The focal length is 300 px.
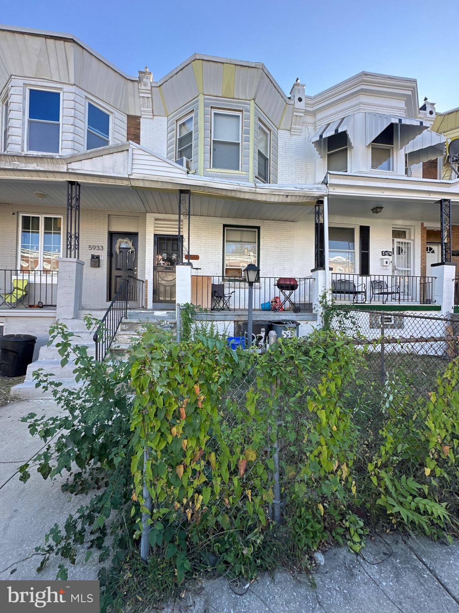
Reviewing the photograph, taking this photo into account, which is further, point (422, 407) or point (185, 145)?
point (185, 145)

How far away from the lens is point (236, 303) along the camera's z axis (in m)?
9.31

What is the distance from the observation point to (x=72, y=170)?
22.1ft

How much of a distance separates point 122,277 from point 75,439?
7648mm

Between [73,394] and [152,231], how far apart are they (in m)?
7.29

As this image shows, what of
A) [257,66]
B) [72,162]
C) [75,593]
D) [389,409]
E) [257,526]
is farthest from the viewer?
[257,66]

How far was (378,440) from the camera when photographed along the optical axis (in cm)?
276

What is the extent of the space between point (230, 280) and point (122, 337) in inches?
156

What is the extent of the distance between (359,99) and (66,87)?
345 inches

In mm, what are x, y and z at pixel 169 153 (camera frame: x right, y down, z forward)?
(-1903, -4805, 9453)

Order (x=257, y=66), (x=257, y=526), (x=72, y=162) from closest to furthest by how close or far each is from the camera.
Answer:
(x=257, y=526), (x=72, y=162), (x=257, y=66)

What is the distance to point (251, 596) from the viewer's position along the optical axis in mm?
1575

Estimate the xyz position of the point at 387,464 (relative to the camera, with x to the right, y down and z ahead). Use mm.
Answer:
(1263, 1260, 2396)

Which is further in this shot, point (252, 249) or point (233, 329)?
point (252, 249)

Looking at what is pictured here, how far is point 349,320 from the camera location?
24.8ft

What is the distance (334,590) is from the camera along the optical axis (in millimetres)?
1619

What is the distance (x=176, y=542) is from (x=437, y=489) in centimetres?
189

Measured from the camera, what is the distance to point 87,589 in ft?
5.01

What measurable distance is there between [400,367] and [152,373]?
2315 millimetres

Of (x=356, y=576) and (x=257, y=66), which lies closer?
(x=356, y=576)

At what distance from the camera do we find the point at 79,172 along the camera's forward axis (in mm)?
6750

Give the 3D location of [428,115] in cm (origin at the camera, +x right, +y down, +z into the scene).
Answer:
(719, -688, 1080)

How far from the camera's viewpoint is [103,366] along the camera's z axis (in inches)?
83.7
